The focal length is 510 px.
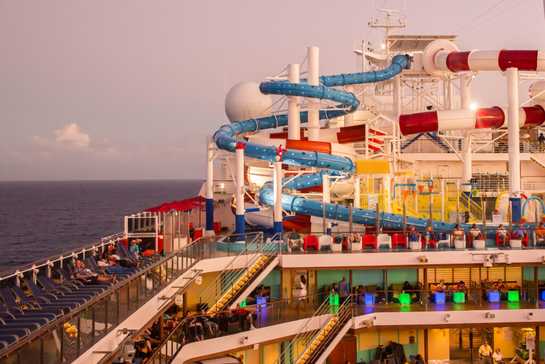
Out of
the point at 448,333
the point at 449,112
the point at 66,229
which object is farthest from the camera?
the point at 66,229

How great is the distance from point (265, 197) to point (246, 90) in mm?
10919

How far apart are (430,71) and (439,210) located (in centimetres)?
849

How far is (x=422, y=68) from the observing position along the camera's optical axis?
34.5 meters

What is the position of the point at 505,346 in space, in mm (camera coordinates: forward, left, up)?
(23469, -10698, -7531)

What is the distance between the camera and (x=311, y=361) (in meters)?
18.5

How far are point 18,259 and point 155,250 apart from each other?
3665cm

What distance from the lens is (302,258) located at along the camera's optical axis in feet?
67.0

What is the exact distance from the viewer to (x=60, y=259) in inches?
641

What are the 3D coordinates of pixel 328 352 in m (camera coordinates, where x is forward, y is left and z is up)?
(18.61, -2.03, -6.19)

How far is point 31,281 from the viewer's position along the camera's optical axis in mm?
12805

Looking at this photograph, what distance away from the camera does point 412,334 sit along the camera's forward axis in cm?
2255

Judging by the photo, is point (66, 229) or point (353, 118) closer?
point (353, 118)

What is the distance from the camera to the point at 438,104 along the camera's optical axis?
126 ft

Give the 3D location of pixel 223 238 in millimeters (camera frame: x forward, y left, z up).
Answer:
(21469, 2069, -2371)

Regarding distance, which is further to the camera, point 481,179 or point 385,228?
point 481,179

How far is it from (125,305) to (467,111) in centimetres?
2141

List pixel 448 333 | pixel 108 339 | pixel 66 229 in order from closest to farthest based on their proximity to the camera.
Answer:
pixel 108 339 → pixel 448 333 → pixel 66 229

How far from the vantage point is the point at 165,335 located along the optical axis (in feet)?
55.3

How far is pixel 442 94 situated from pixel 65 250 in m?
43.1

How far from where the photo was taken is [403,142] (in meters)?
37.8

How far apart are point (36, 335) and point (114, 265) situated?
7982 mm

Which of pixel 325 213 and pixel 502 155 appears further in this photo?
pixel 502 155
